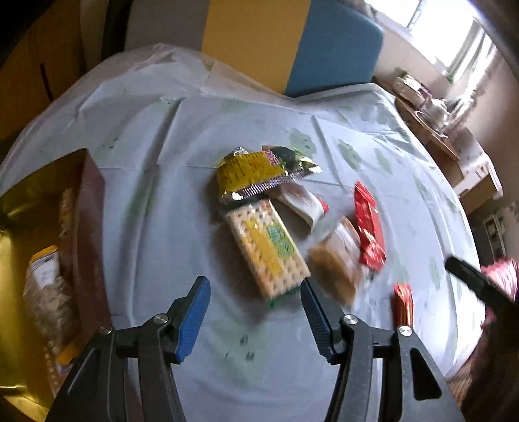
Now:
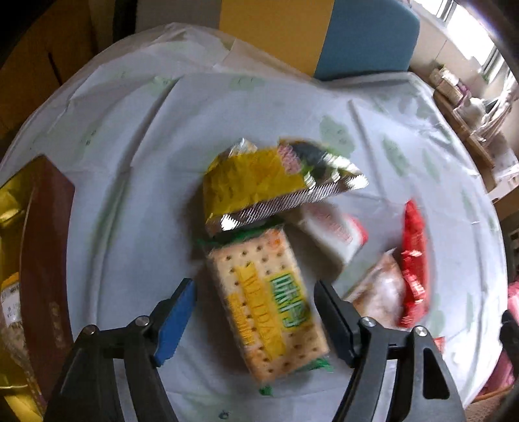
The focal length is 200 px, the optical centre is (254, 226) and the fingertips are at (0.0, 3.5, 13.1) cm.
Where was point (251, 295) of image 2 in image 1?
[256, 237]
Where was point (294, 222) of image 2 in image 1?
[276, 197]
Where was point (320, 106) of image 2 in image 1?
[290, 122]
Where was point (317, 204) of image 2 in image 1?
[289, 185]
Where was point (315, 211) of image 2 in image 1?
[289, 190]
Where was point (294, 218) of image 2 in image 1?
[276, 194]
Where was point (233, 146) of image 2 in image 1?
[234, 151]
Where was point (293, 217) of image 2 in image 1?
[275, 193]
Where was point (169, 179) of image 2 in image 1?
[189, 172]
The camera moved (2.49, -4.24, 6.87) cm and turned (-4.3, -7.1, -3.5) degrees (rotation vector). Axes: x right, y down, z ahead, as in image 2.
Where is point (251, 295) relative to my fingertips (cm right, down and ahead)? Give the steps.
Same point in image 1: (256, 237)
Lens distortion: small
Corrected for the turn = (256, 237) rotated by (4.3, 7.1, 3.5) degrees = (281, 223)
Disparity in y = 223 - 295 = -72 px
Pixels from centre = 223 - 226 = -3 px
Depth = (focal length * move down - pixels from centre * move ahead) / disparity = (200 * (-4.24) - (-3) * 6.87) / (-72) = (-848 - (-20.61)) / (-72) = -827.39 / (-72) = 11.5 cm
Right of the camera ≈ -0.2 cm
Down from the camera ≈ 4.2 cm
From the fingertips = (right, down, depth) - fingertips = (-0.2, 4.2, 11.5) - (0.0, 3.5, 13.1) = (-0.2, 0.7, -1.6) cm
Between the fingers? yes
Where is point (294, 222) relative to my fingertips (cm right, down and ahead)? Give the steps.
Same point in image 1: (276, 197)
Lens distortion: small
Corrected for the turn = (276, 197) rotated by (4.3, 7.1, 3.5) degrees = (304, 183)
Disparity in y = 183 - 222 = -39 px
Pixels from centre = 183 - 226 = -43 px
Depth = (focal length * move down - pixels from centre * move ahead) / disparity = (200 * (-4.24) - (-43) * 6.87) / (-39) = (-848 - (-295.41)) / (-39) = -552.59 / (-39) = 14.2 cm
Right of the camera = (x - centre x) * depth / focal length = (294 - 254) * 14.2 / 200 = 2.8 cm
Down from the camera = (y - centre y) * depth / focal length = (222 - 226) * 14.2 / 200 = -0.3 cm
From the fingertips = (right, down, depth) - fingertips = (2.8, -0.3, 14.2) - (0.0, 3.5, 13.1) = (2.8, -3.8, 1.1) cm
Between the fingers? no
